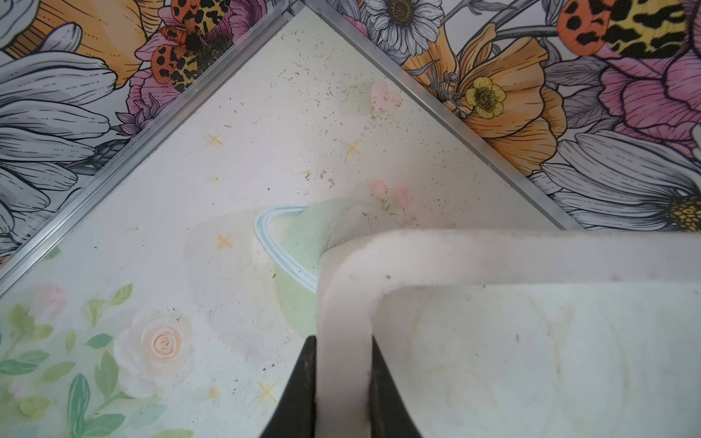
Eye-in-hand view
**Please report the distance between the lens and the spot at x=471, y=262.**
8.0 cm.

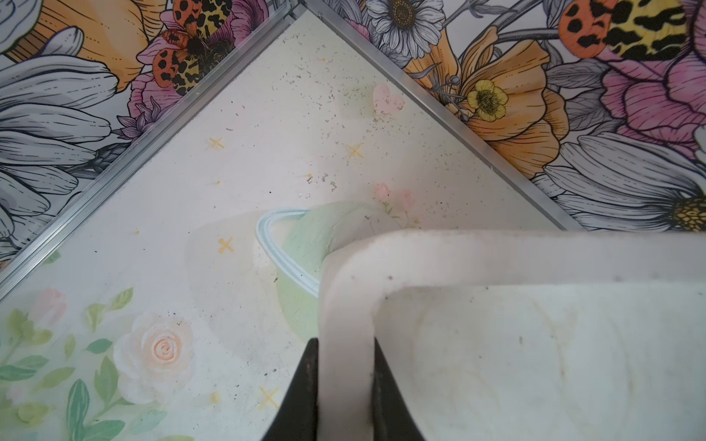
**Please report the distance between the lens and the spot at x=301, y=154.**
35.6 cm.

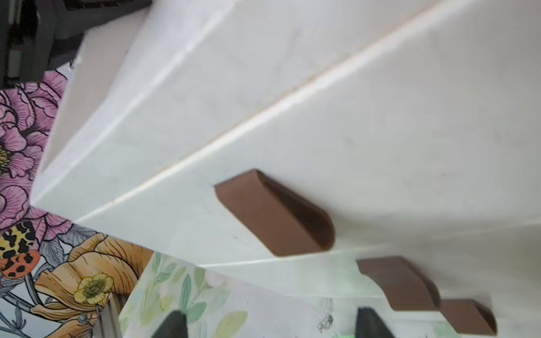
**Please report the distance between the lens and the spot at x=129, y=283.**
63.7 cm.

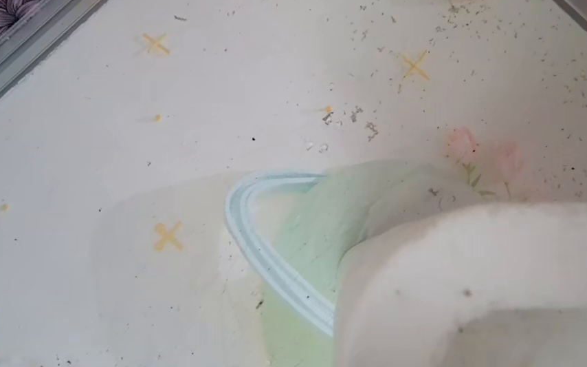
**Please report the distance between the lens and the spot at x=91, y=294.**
35.3 cm.

